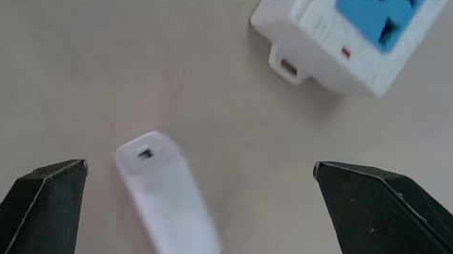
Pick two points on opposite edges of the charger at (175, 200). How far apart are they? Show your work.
Physical span: about 3.0 cm
Edge pixels: (139, 217), (199, 190)
Span in pixels = sqrt((199 - 139)^2 + (217 - 190)^2) = 66 px
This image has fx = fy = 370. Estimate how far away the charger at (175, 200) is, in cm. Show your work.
Depth = focal length * physical span / span in pixels = 370 * 3.0 / 66 = 16.8 cm
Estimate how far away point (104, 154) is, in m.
0.166
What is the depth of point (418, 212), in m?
0.067
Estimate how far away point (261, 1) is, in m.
0.170
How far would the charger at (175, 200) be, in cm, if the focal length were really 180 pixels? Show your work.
Depth = focal length * physical span / span in pixels = 180 * 3.0 / 66 = 8.2 cm
